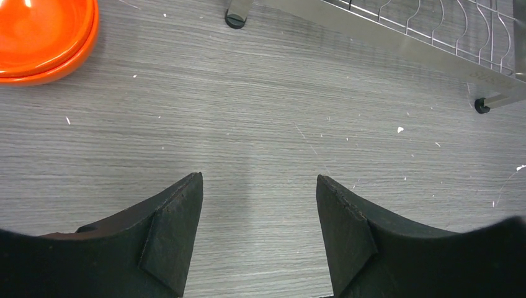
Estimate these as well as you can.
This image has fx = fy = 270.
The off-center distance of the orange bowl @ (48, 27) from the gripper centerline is 0.160 m left.
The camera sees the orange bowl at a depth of 0.201 m.
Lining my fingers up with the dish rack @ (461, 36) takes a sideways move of 0.305 m right.
